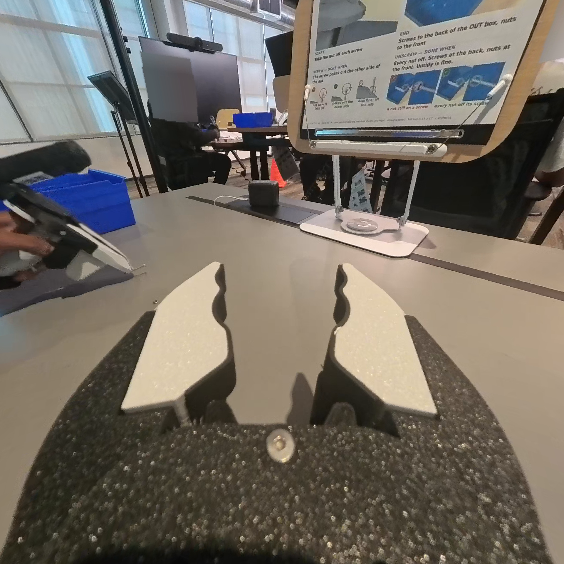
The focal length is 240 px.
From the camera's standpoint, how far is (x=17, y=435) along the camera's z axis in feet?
0.608

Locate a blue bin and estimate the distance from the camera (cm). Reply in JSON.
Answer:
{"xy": [88, 198], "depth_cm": 46.4}

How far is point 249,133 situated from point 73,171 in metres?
2.149

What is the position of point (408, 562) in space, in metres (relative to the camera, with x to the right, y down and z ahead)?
(0.019, 0.043, 0.036)

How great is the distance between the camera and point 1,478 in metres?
0.163

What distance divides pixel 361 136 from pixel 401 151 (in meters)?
0.072

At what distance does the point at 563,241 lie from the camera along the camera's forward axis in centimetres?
197.0

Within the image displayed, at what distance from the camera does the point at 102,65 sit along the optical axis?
387.8cm

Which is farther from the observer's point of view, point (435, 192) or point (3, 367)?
point (435, 192)

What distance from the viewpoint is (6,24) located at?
10.105 feet

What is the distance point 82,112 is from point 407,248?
5.632m

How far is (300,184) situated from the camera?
157.71 inches

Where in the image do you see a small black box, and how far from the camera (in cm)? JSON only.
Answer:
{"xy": [263, 193], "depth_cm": 61.4}

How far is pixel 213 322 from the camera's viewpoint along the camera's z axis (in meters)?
0.085

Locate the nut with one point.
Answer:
[155,301]

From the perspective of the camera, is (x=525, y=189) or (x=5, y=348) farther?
(x=525, y=189)

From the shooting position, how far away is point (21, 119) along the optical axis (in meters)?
3.430

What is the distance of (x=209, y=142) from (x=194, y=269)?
8.217 ft

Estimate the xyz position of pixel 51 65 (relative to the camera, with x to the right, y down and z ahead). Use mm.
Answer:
(-3386, -3187, 3477)

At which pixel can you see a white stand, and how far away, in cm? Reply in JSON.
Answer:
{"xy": [366, 231], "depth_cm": 46.5}

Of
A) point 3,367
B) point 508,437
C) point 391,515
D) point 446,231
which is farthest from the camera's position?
point 446,231
